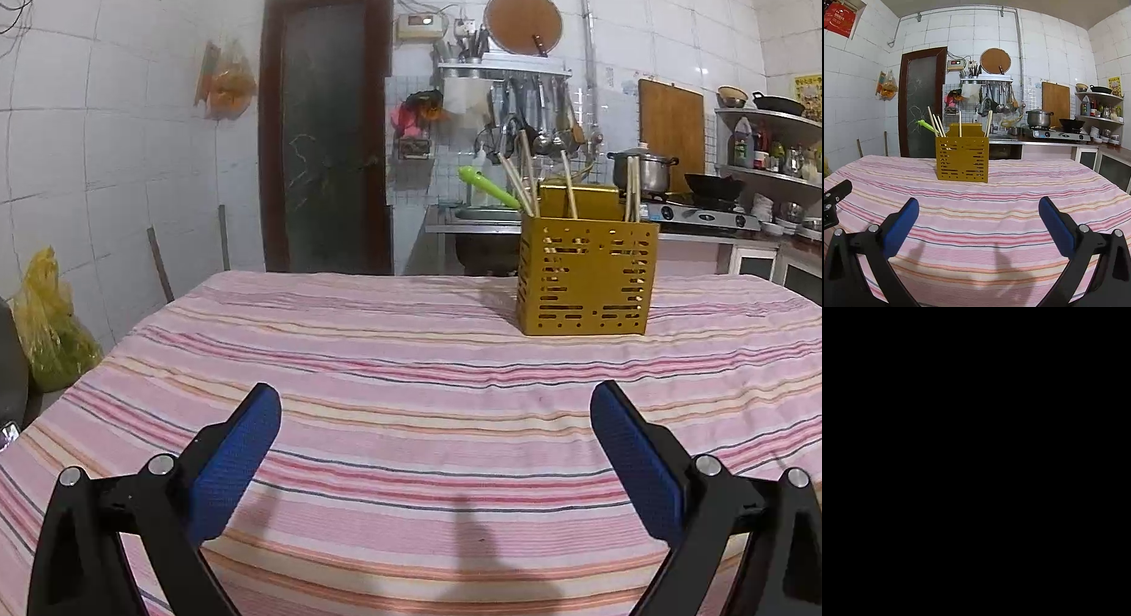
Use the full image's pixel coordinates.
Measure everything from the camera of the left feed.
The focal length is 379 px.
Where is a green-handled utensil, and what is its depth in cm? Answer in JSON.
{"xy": [486, 185], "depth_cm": 40.7}
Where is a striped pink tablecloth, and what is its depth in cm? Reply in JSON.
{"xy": [410, 381], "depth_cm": 31.2}
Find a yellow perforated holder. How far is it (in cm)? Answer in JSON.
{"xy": [587, 283], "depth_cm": 38.2}
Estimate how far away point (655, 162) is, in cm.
120.0
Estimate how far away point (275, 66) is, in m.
1.483
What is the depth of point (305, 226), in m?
1.731
